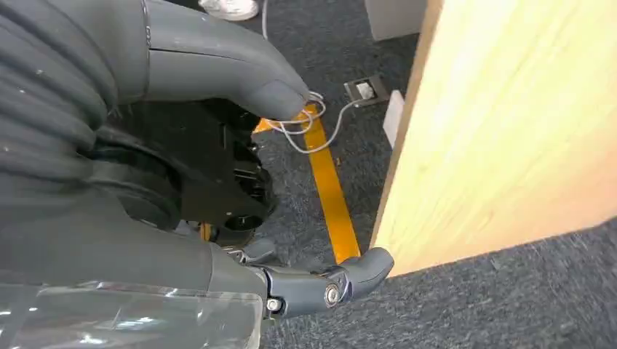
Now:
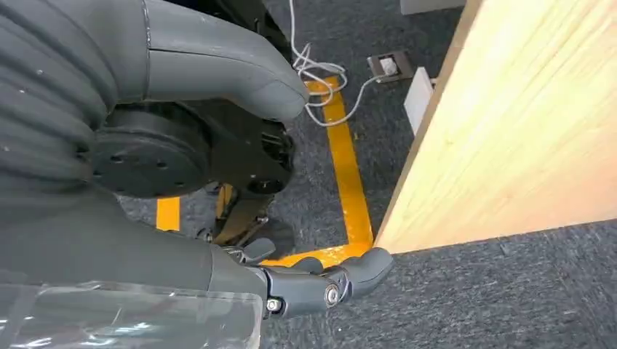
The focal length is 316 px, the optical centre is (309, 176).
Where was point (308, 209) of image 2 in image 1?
[295, 238]
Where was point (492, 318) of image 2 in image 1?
[490, 338]
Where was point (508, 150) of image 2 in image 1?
[485, 170]
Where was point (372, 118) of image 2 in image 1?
[353, 142]
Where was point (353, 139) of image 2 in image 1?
[335, 164]
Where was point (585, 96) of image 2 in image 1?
[550, 114]
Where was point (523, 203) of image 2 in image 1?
[507, 219]
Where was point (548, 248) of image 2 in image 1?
[537, 260]
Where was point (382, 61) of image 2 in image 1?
[358, 86]
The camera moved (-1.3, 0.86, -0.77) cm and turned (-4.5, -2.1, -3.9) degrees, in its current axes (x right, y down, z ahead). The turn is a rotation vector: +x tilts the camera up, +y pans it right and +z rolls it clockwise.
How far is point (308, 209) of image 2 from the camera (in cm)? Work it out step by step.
Same point in image 1: (295, 238)
Lens distortion: small
With the camera's turn undone = (295, 238) rotated by (4.5, 2.1, 3.9) degrees = (303, 212)
Parallax in x = 303 − 308 = -5 px, too small to triangulate
Depth ≈ 89.7 cm
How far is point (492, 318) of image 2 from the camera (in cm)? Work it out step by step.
Same point in image 1: (490, 338)
Lens distortion: small
With the camera's turn undone = (490, 338) rotated by (4.5, 2.1, 3.9) degrees = (488, 323)
Parallax in y = 323 − 318 = 5 px, too small to triangulate
Depth ≈ 72.1 cm
